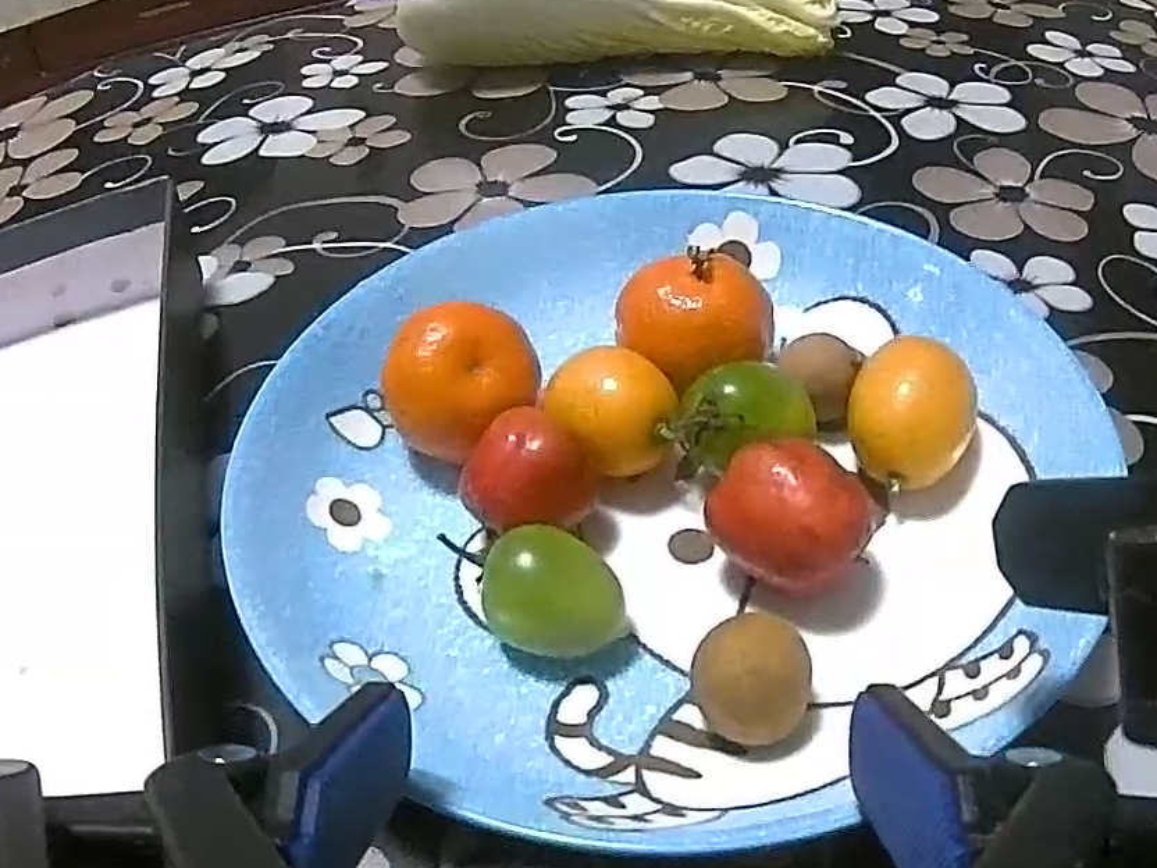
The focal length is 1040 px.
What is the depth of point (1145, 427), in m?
0.274
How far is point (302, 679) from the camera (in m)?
0.185
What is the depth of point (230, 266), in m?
0.344
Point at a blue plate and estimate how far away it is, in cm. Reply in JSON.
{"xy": [352, 547], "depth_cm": 23.7}
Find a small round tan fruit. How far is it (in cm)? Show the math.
Position in the image: (754, 666)
Edges: (751, 612), (751, 747)
Size in the image = 747 - 612 = 135 px
Actual size ≈ 2.6 cm
Distance = focal length * actual size / size in the image = 1040 * 2.6 / 135 = 20.0 cm
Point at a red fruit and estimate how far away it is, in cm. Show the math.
Position in the image: (791, 515)
Edges: (729, 465), (850, 563)
Size in the image = sqrt((850 - 729)^2 + (563 - 465)^2) = 156 px
Actual size ≈ 3.2 cm
Distance = focal length * actual size / size in the image = 1040 * 3.2 / 156 = 21.3 cm
